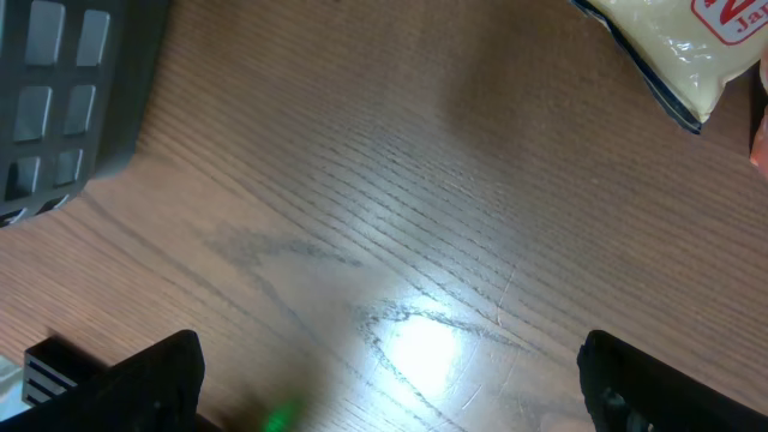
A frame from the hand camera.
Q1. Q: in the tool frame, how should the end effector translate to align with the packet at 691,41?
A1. right 10.5 centimetres, then up 6.8 centimetres

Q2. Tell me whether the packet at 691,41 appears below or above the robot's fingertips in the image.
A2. above

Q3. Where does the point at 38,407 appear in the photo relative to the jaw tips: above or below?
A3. below

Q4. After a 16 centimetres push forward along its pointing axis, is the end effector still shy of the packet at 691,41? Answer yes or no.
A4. no

